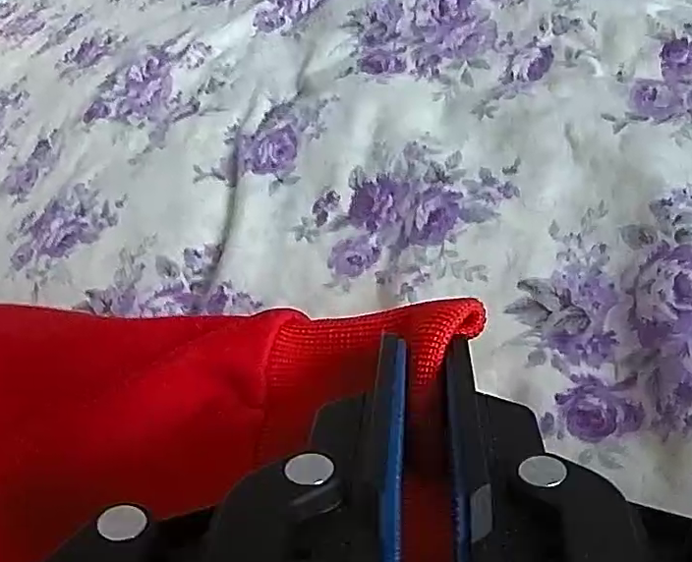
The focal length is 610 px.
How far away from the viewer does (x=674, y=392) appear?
0.125 m

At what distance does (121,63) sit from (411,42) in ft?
0.594

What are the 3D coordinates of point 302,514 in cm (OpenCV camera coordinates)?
(-0.6, 2.8, 7.0)

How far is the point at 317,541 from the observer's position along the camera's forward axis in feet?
0.223

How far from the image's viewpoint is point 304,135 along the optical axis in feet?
0.728

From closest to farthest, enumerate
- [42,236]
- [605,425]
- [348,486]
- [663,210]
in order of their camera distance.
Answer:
[348,486]
[605,425]
[663,210]
[42,236]

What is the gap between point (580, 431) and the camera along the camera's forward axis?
0.130 metres

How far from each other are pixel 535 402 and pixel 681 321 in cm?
4.2

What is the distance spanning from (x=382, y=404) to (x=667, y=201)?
0.111 metres

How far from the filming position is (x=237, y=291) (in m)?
0.192

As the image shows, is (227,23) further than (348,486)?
Yes

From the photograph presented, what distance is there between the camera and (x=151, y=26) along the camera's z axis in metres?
0.329

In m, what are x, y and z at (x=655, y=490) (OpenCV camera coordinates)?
(0.066, 0.049, 0.116)

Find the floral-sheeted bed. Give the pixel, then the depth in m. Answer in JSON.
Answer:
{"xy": [519, 24], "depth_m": 0.213}

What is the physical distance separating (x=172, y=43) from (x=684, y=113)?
0.259 meters

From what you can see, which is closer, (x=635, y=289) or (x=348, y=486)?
(x=348, y=486)

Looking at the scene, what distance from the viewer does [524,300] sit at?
0.505 feet

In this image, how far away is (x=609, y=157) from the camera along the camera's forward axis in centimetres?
16.6
